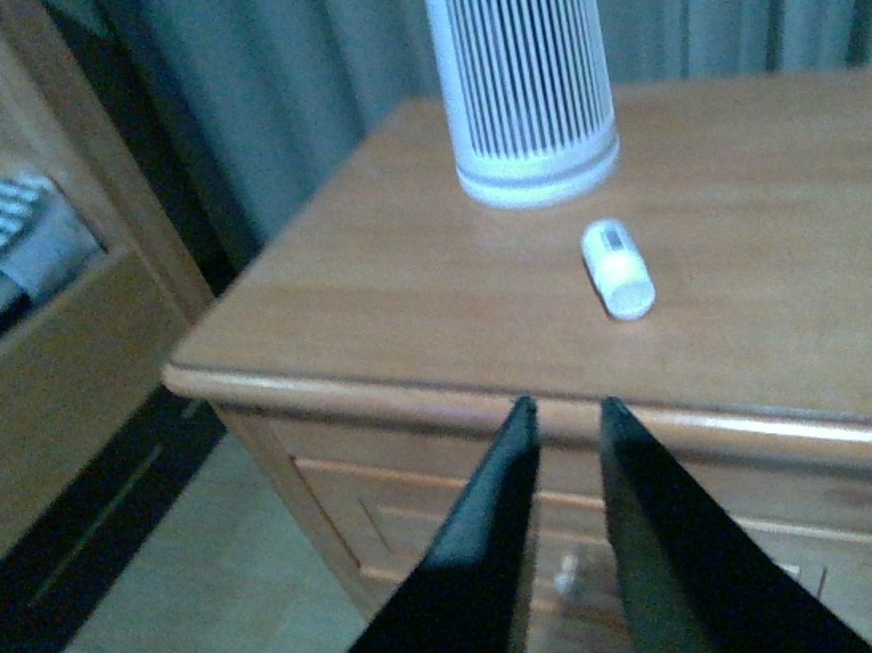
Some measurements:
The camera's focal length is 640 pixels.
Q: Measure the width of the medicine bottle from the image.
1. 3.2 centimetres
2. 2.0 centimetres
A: 1.
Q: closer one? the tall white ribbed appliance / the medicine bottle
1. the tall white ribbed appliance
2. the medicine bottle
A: 2.
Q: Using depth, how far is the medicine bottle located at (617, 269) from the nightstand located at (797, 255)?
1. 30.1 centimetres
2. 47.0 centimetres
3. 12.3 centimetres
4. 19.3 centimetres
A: 3.
